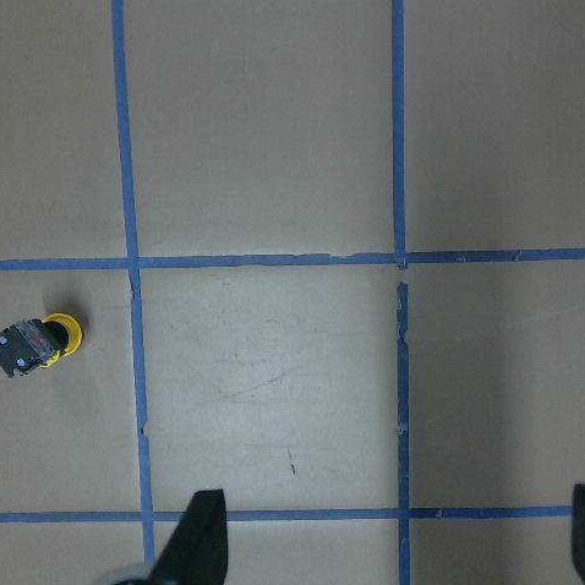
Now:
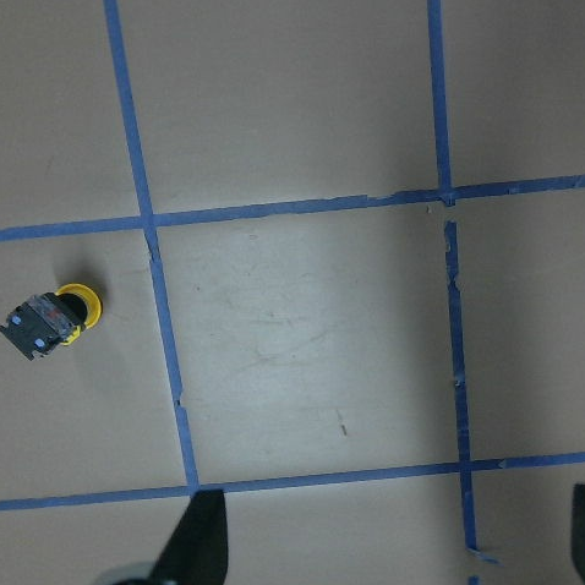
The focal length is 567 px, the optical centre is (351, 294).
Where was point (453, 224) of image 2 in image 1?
[405, 285]
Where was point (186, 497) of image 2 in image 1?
[138, 522]
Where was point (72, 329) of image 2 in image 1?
[52, 353]
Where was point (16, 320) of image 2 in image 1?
[3, 340]
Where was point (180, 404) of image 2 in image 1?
[143, 432]
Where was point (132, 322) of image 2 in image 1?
[109, 353]
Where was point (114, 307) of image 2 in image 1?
[93, 338]
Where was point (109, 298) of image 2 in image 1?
[90, 328]
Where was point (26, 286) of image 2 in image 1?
[16, 312]
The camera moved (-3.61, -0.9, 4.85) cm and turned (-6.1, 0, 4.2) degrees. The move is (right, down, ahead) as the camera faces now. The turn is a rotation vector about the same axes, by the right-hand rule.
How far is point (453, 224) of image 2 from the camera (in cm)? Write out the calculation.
Same point in image 1: (405, 285)
Lens distortion: small
With the camera's turn undone = (405, 285) rotated by (6.1, 0, -4.2) degrees = (402, 220)
Shift in x = 402 - 453 = -51 px
Pixels from centre = 402 - 351 = 51 px
Depth = (focal length · move right - pixels from centre · move ahead) / shift = (567 · (-3.61) - 51 · 4.85) / (-51) = (-2046.87 - 247.35) / (-51) = -2294.22 / (-51) = 45.0 cm
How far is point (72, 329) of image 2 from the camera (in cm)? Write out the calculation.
Same point in image 1: (52, 353)
Lens distortion: small
With the camera's turn undone = (52, 353) rotated by (6.1, 0, -4.2) degrees = (57, 314)
Shift in x = 57 - 72 = -15 px
Pixels from centre = 57 - 351 = -294 px
Depth = (focal length · move right - pixels from centre · move ahead) / shift = (567 · (-3.61) - (-294) · 4.85) / (-15) = (-2046.87 - (-1425.9)) / (-15) = -620.97 / (-15) = 41.4 cm
